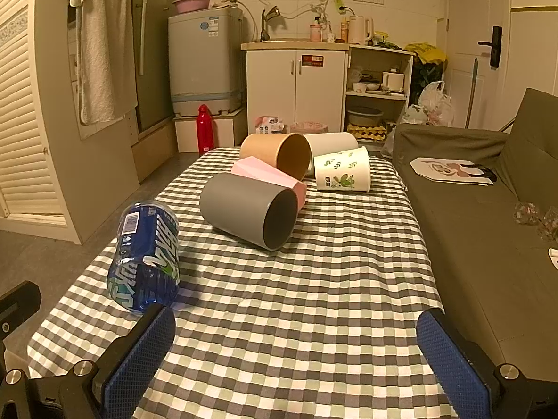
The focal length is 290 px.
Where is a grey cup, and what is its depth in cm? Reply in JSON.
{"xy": [251, 209], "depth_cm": 29.4}
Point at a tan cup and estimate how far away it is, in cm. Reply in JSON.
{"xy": [291, 160], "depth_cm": 47.7}
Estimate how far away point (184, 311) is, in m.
0.247
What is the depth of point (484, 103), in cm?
134.9
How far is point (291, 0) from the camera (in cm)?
184.6
